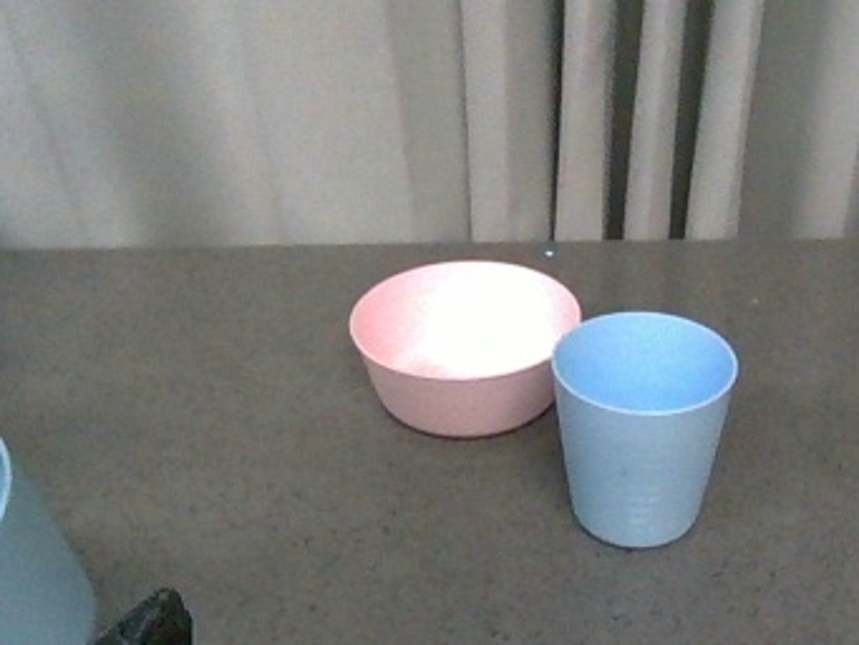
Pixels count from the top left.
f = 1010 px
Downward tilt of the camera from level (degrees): 30°
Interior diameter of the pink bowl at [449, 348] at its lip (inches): 4.5 inches
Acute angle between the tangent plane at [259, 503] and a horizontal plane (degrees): 0°
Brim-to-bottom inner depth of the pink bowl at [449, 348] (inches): 1.6 inches
